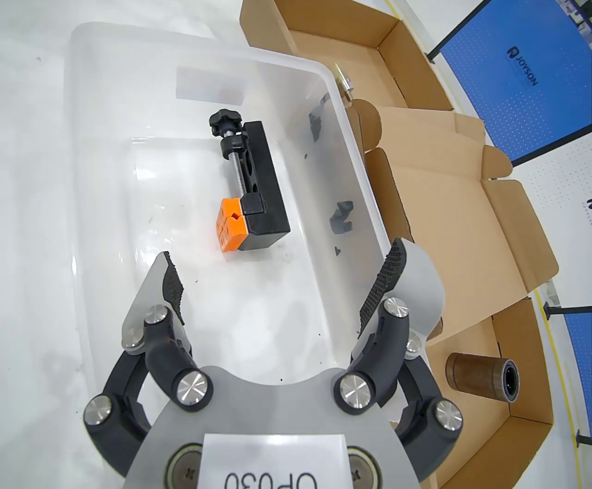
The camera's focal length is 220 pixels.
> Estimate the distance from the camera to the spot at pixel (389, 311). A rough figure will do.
3 in
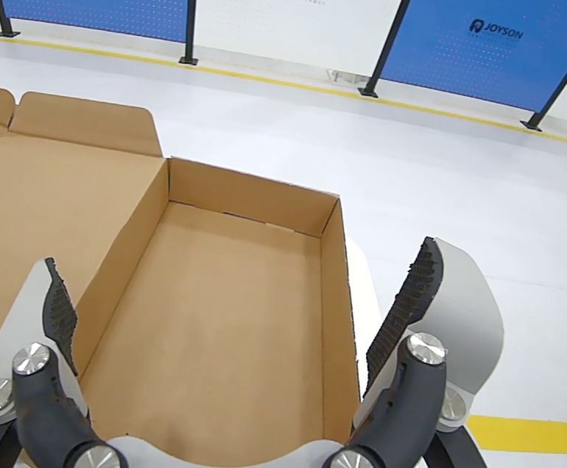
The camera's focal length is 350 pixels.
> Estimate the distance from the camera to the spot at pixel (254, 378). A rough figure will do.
12 in
